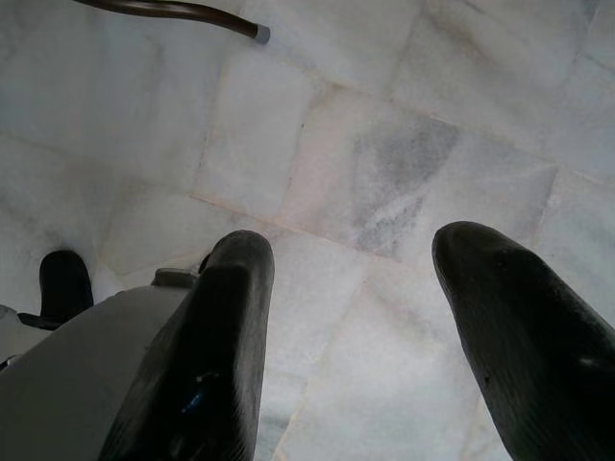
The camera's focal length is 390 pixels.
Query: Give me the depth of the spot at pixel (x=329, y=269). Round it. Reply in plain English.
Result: The spot at pixel (x=329, y=269) lies at roughly 64 centimeters from the camera.
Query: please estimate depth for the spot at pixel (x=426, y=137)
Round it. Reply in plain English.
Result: The camera is separated from the spot at pixel (x=426, y=137) by 65 centimeters.
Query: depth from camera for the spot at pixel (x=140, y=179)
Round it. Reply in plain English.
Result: Looking through the camera, the spot at pixel (x=140, y=179) is about 62 centimeters away.
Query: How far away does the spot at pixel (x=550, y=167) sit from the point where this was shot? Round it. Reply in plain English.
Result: The camera is separated from the spot at pixel (x=550, y=167) by 67 centimeters.
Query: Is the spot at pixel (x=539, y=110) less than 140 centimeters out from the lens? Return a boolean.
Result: true
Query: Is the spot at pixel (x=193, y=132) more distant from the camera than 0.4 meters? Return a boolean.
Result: true
